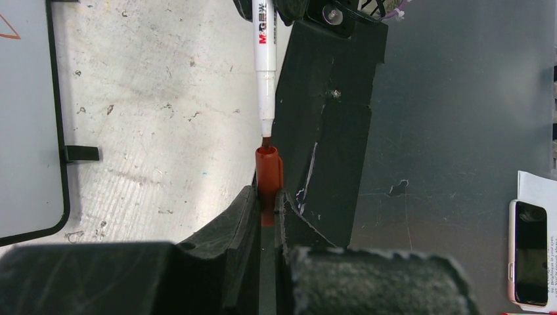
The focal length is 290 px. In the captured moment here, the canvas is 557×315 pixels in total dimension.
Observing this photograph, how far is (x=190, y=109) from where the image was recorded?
0.300 m

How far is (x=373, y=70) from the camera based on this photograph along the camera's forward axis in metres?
0.385

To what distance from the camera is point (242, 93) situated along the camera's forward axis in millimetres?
322

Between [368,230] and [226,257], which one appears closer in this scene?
[226,257]

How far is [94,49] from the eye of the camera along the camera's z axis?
277 millimetres

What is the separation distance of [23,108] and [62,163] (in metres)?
0.050

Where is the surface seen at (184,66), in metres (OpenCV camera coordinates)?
(-0.099, -0.102, 0.304)

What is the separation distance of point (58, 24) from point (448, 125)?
19.50 inches

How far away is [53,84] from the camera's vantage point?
0.797 ft

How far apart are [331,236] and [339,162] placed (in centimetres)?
8.9

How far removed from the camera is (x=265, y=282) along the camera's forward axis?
0.164 feet

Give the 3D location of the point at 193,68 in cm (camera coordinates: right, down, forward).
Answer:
(-9.0, -10.0, 30.7)

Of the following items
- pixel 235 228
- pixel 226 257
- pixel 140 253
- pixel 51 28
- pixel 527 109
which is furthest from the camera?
pixel 527 109

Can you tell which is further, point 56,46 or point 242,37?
point 242,37

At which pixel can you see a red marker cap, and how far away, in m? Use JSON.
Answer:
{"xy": [269, 176], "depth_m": 0.138}

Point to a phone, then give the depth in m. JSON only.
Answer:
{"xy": [529, 252], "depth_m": 0.435}

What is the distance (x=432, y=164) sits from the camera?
0.399 metres

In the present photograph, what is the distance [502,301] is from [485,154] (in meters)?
0.218

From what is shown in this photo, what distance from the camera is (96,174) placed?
264 millimetres
